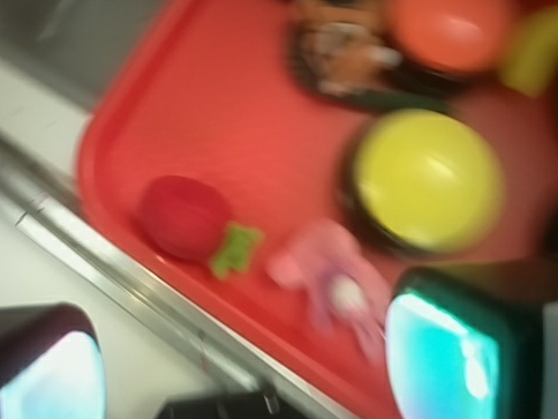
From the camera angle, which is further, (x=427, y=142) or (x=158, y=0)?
(x=158, y=0)

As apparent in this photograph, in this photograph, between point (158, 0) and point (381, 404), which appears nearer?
point (381, 404)

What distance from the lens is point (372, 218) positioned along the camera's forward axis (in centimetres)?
20.8

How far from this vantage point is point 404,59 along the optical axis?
21.6 cm

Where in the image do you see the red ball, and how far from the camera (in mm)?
(183, 216), 200 mm

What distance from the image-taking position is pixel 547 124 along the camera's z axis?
0.779ft

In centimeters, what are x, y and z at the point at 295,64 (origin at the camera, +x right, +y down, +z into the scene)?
(1.1, -8.8, 22.7)

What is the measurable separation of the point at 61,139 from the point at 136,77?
0.073m

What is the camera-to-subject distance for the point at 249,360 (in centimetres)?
22.1

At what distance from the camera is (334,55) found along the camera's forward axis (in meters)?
0.206

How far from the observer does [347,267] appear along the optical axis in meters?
0.202

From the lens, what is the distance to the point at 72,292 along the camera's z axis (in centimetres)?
24.4

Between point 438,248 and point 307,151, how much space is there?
92 millimetres

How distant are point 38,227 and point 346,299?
7.58 inches

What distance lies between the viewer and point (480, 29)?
209 millimetres

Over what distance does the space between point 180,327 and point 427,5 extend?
23.3 centimetres

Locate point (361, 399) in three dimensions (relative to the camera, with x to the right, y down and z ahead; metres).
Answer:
(0.046, 0.105, 0.214)
